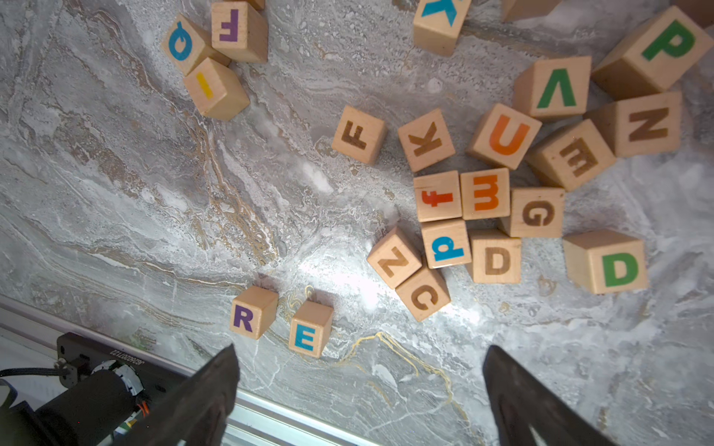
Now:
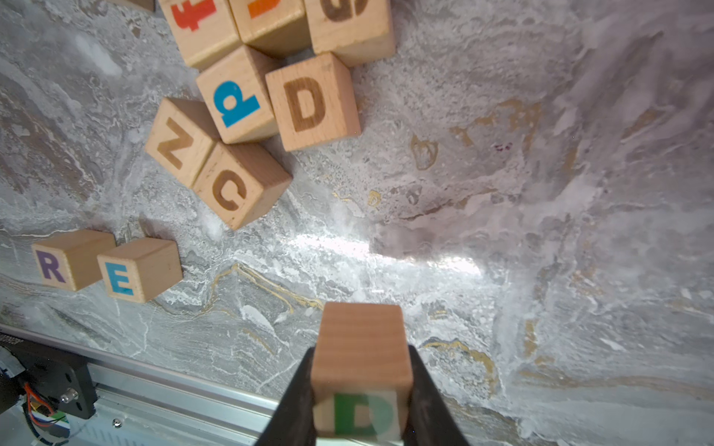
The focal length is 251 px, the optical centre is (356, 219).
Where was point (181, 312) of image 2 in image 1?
[317, 361]
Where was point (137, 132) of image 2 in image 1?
[329, 230]
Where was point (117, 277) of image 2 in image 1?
[303, 336]
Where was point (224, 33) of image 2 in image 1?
[454, 212]
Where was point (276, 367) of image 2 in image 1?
[390, 416]
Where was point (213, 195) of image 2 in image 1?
[410, 297]
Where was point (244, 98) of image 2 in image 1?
[454, 248]
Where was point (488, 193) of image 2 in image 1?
[586, 319]
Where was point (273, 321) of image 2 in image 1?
[399, 380]
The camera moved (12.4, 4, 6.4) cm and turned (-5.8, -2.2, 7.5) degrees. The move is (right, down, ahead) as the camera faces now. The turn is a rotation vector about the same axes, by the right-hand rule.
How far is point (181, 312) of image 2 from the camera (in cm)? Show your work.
In image 1: (317, 361)
Lens distortion: small, but non-square pixels can throw off triangulation
Depth: about 19.6 cm
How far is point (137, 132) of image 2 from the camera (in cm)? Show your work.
In image 1: (329, 230)
Lens distortion: small
Without the rotation = (329, 230) rotated by (5.8, 2.2, -7.5) degrees = (339, 207)
Disparity in x = 339 - 137 = 202 px
Pixels from centre = 339 - 356 = -17 px
Depth = (focal length * move right - pixels from centre * move ahead) / disparity = (251 * 12.4 - (-17) * 6.4) / 202 = (3112.4 - (-108.8)) / 202 = 3221.2 / 202 = 15.9 cm
